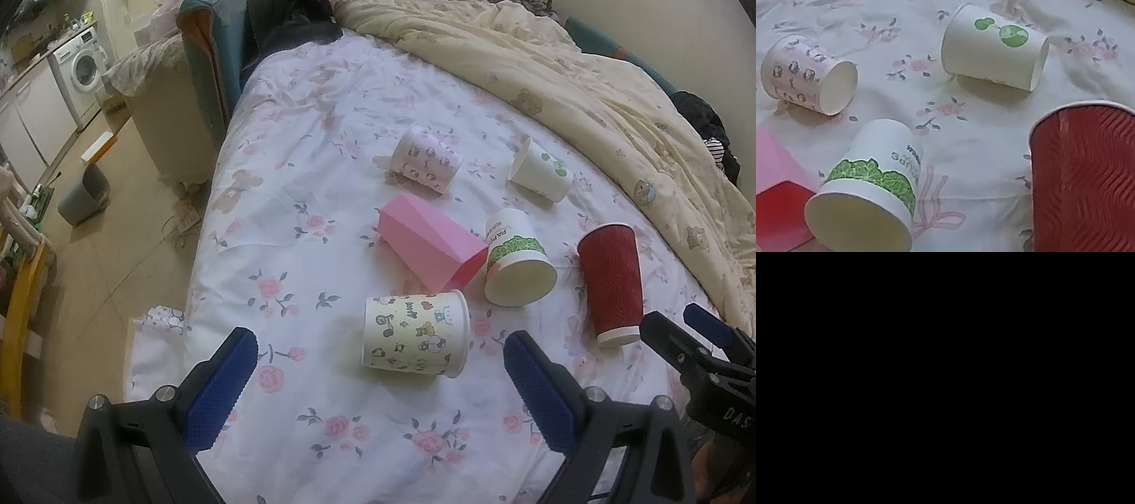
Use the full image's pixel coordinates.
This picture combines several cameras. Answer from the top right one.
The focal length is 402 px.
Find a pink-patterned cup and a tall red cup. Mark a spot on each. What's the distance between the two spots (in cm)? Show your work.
Pink-patterned cup: pixel (806, 74), depth ≈ 33.1 cm
Tall red cup: pixel (1089, 227), depth ≈ 19.7 cm
Offset in the image plane ≈ 22.1 cm
Depth offset = 33.1 - 19.7 = 13.4 cm
Total distance = √(offset in the image plane² + depth offset²) = √(22.1² + 13.4²) = 25.8 cm
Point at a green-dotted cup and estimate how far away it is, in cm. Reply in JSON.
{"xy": [995, 48], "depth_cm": 32.1}
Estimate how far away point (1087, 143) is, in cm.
21.6
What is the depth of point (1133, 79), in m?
0.32
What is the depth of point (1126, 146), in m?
0.21
